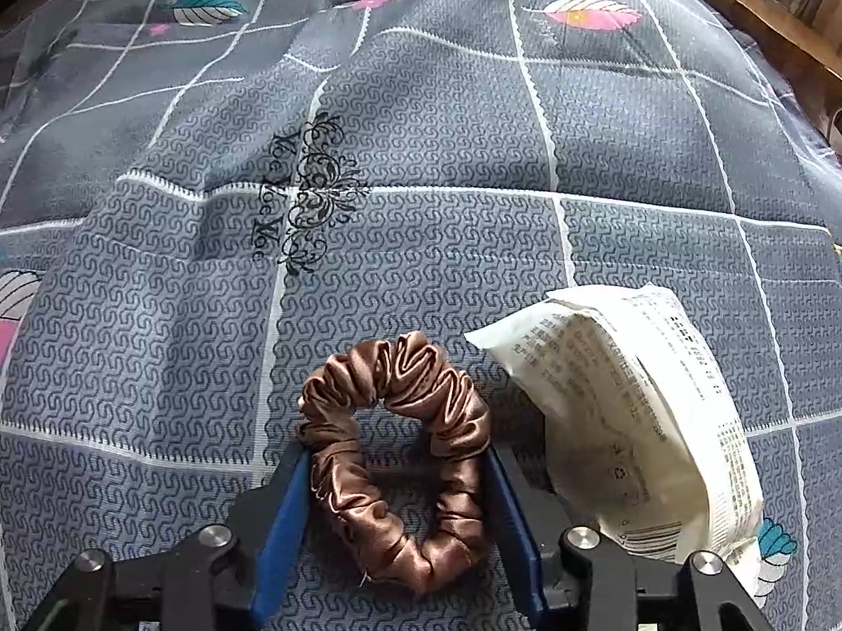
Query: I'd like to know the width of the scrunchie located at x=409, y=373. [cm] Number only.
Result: 4.7
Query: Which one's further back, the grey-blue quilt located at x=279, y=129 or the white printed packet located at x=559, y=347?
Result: grey-blue quilt
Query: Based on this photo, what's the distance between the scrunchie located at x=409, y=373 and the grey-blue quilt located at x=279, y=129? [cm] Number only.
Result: 12.5
